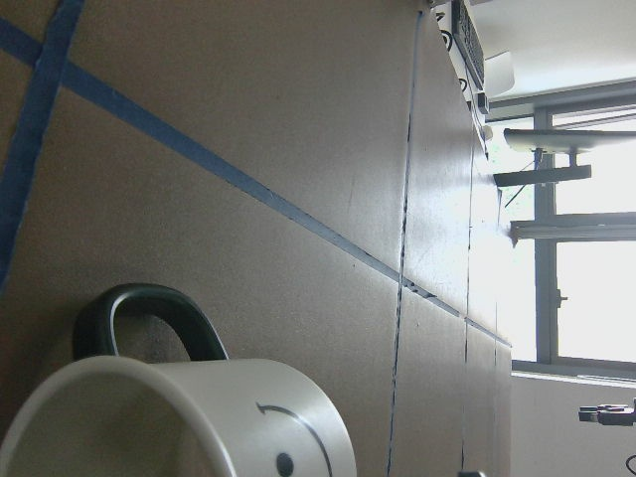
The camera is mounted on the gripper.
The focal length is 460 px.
(1) Compute the depth of the point at (403, 95) in camera coordinates. No need to be exact.
Solution: 52 cm from the camera.
(2) Estimate how far from the lens the point at (354, 382) is. No need to be exact.
Solution: About 39 cm from the camera.
(3) Let me know whether the point at (80, 397) is farther from the camera than 8.4 cm.
Solution: yes
